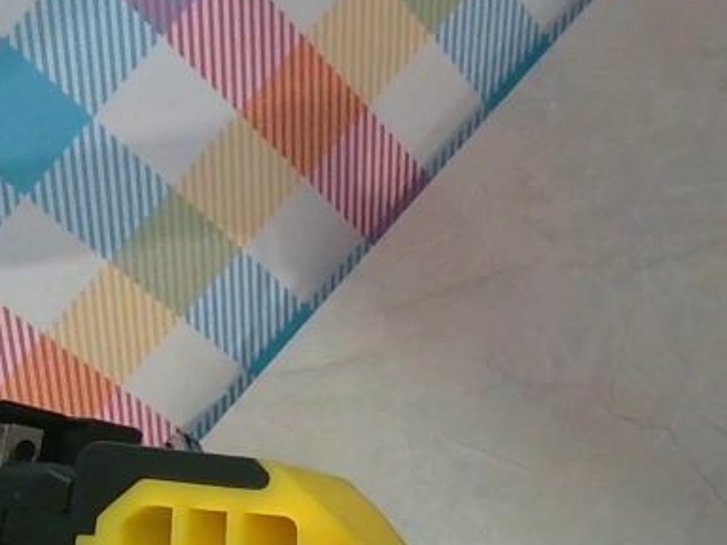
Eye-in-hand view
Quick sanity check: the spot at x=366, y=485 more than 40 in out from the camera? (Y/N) N.
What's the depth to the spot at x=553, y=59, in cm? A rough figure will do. 69
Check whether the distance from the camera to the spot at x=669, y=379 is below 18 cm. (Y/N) N.
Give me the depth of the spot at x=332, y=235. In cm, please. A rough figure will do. 72
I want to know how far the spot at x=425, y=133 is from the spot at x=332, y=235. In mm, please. 132
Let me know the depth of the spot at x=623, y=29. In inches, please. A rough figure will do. 25
